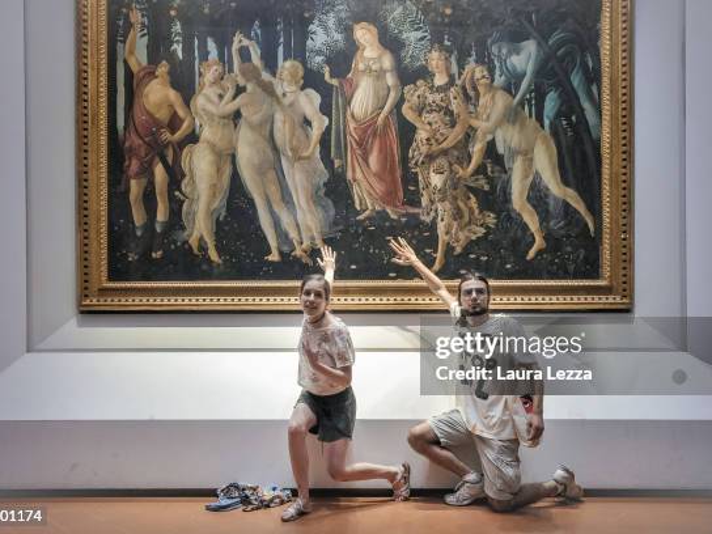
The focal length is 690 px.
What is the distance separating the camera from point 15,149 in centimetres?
550

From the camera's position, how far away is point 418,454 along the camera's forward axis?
5.13 metres

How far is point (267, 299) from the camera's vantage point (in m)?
5.58

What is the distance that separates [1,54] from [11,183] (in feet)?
3.41

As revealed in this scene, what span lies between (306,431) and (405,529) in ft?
3.02

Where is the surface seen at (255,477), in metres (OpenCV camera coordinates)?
(-0.75, 1.56, 5.10)

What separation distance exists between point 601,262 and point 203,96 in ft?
11.6

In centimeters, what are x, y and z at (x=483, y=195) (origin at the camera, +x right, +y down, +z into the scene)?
(105, -58, 564)

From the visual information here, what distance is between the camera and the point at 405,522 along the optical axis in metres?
4.58

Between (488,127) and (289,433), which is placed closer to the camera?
(289,433)

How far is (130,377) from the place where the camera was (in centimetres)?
536

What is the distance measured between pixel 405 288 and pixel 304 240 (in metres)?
0.92

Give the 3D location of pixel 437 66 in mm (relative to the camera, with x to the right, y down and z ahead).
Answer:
(668, -1640, 5610)

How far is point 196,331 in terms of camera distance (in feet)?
18.3

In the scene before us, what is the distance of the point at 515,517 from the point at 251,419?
1.98 m

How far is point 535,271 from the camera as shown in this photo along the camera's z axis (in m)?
5.61

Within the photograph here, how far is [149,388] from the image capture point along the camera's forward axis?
5.30 m

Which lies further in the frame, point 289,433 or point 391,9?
point 391,9

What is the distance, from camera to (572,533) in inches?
173

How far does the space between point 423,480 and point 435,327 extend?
3.93 ft
